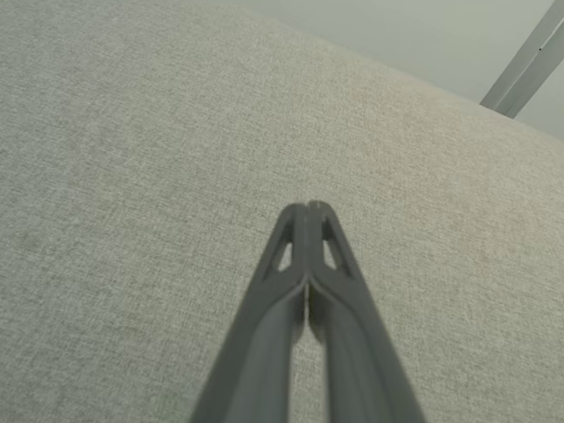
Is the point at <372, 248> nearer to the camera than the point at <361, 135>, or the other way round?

point at <372, 248>

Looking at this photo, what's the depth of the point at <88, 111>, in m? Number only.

0.231

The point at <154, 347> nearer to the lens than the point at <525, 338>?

Yes.

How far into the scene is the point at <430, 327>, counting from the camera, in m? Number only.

0.204

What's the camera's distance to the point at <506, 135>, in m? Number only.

0.387

